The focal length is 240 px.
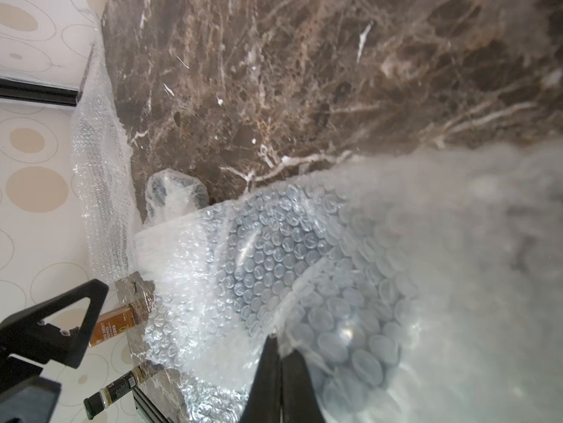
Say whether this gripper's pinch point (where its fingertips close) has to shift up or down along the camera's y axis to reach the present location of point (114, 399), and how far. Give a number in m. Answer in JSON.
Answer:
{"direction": "down", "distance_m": 0.334}

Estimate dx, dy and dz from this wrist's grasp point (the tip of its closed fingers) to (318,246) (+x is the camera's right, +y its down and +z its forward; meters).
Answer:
(0.023, -0.029, 0.058)

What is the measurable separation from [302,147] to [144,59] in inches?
11.06

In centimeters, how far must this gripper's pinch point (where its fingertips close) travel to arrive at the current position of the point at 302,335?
1.8

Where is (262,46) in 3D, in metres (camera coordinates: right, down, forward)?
(-0.014, -0.117, 0.178)

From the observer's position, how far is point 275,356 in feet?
0.257

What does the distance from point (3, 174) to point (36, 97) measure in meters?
0.185

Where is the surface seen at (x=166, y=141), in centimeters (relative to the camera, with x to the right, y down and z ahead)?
(-14.8, -8.4, 30.4)

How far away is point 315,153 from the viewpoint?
0.533ft

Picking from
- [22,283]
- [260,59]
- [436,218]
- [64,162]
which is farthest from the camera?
[64,162]

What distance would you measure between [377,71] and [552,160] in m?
0.084

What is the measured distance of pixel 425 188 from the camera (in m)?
0.122

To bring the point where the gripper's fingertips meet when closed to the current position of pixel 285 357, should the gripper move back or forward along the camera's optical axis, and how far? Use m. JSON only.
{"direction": "back", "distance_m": 0.018}

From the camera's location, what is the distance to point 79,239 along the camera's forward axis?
24.12 inches

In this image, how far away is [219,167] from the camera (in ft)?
0.778

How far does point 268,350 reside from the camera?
0.265ft

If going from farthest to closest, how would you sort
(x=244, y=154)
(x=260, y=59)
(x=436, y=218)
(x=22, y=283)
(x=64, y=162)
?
(x=64, y=162), (x=22, y=283), (x=244, y=154), (x=260, y=59), (x=436, y=218)

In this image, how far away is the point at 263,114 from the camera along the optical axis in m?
0.188

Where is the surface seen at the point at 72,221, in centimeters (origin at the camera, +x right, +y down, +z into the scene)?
(-53.8, 2.5, 60.8)

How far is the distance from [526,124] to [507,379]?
10.6 centimetres

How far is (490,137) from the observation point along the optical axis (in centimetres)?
10.3

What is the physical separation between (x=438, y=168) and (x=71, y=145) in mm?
826

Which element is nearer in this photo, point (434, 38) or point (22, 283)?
point (434, 38)

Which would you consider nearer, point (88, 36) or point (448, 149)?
point (448, 149)

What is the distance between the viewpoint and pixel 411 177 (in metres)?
0.126

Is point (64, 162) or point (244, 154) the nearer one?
point (244, 154)

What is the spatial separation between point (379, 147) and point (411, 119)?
0.067ft
